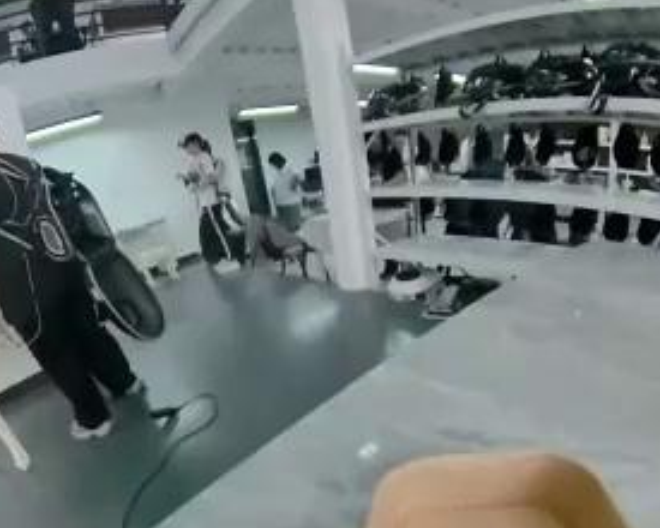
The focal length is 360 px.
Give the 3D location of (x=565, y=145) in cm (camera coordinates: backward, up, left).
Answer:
(-202.2, 78.1, -135.3)

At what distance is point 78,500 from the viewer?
1.10m

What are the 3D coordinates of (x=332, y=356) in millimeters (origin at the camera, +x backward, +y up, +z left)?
(-1934, -493, -13)

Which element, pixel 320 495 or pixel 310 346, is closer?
pixel 320 495

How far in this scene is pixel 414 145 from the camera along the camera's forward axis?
284.2 cm

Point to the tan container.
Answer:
(517, 524)

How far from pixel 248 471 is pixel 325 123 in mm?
2582

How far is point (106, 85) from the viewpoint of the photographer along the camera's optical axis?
3.77 metres

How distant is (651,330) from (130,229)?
538.4 centimetres

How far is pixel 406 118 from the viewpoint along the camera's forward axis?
213.7 centimetres

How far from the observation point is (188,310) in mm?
3214

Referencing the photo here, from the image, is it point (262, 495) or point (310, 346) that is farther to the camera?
point (310, 346)

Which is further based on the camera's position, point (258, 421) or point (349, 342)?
point (349, 342)

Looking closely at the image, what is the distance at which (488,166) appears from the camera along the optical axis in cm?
245.1

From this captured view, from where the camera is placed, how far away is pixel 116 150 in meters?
4.60

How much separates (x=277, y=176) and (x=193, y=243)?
5.197 feet

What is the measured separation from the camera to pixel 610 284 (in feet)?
1.62

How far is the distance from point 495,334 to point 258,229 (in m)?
4.83
